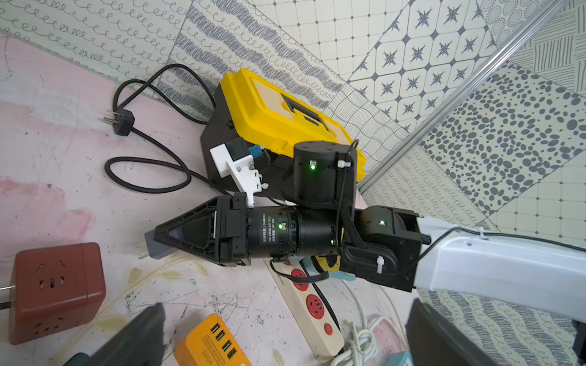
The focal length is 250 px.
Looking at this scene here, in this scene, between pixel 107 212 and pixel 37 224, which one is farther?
pixel 107 212

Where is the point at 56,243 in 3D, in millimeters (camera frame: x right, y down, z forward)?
(-259, 62, 275)

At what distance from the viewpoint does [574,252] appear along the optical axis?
0.240m

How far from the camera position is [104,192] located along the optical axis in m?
0.346

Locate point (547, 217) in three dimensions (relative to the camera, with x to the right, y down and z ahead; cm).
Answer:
(62.7, 8.0, 64.6)

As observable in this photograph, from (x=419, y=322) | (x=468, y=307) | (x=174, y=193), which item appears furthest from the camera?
(x=468, y=307)

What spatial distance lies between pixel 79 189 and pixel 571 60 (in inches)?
43.80

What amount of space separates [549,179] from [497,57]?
38.6 centimetres

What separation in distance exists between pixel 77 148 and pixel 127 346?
0.401 meters

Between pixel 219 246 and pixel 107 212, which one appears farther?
pixel 107 212

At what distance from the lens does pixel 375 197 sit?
1.035 metres

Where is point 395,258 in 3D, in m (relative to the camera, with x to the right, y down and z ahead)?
(0.097, 0.067, 0.246)

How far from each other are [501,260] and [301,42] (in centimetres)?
55.3

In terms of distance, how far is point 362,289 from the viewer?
58.9cm

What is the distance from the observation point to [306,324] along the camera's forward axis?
1.330 ft

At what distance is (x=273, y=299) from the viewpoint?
0.416 meters

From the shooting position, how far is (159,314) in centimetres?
9.1

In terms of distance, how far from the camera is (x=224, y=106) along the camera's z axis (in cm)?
45.9

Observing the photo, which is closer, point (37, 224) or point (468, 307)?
point (37, 224)

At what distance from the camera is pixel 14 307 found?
0.621 ft

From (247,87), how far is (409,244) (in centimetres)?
34.1

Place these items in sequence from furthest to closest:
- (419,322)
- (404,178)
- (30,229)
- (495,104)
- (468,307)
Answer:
(404,178)
(495,104)
(468,307)
(30,229)
(419,322)

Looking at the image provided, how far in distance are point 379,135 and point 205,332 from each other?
80.1cm
